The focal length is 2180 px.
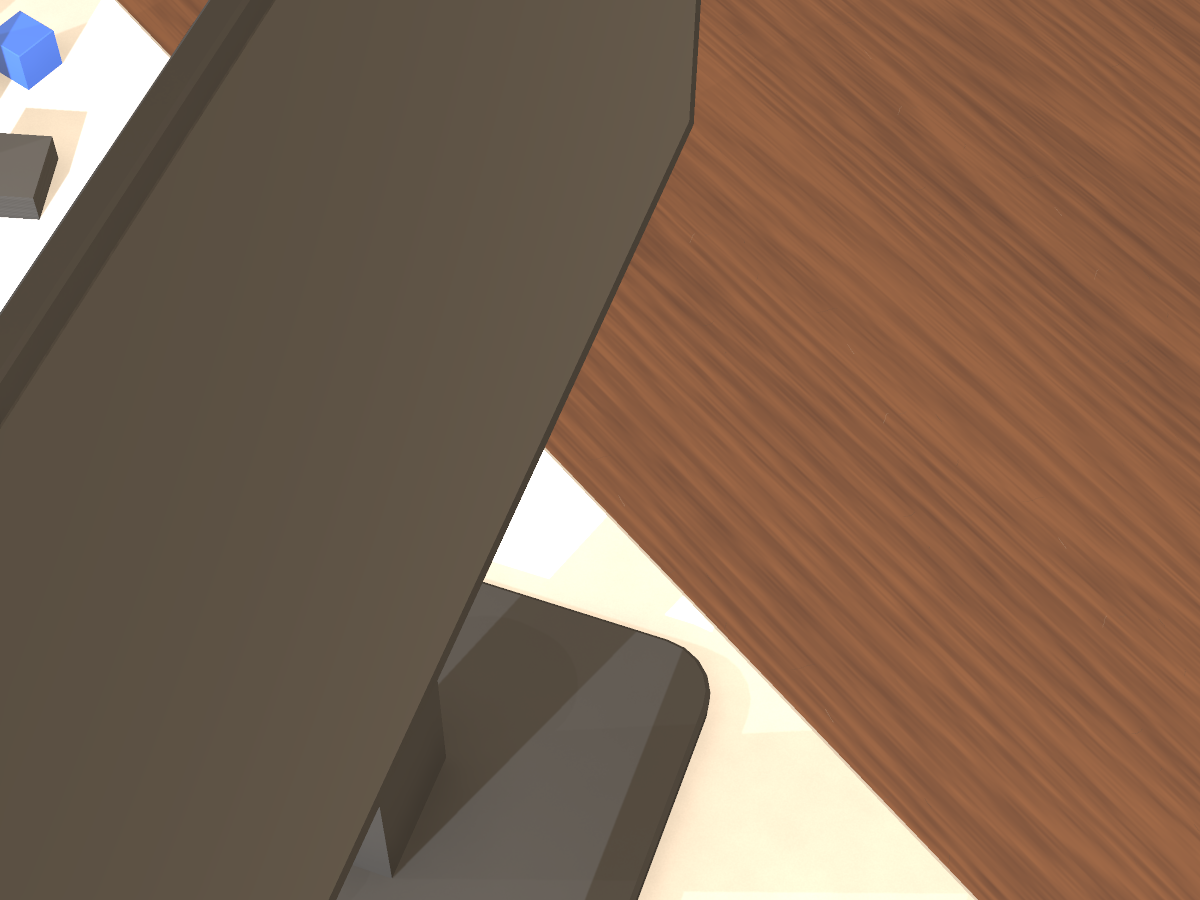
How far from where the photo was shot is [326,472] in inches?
23.02

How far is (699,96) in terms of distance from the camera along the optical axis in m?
2.037

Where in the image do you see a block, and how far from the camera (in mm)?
[27, 50], 1075 mm

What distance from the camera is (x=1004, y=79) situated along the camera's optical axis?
2.052m

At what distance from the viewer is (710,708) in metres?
0.892

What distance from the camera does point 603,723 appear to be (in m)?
0.876

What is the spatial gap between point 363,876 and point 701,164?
123.9cm

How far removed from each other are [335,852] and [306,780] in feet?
0.211

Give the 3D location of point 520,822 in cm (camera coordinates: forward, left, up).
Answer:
(85.1, 3.1, -14.5)

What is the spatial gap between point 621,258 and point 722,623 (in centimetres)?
87.2

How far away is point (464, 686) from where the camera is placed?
0.886 meters

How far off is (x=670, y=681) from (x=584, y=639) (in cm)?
4.0

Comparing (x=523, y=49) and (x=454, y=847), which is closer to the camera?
(x=523, y=49)

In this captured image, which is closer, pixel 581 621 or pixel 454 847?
pixel 454 847

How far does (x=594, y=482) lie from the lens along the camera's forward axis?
5.854 feet

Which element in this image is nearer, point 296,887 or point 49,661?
point 49,661

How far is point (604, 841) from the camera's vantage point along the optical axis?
2.777 feet

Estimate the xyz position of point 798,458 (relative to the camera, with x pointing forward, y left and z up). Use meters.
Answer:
(1.799, -0.164, -0.007)
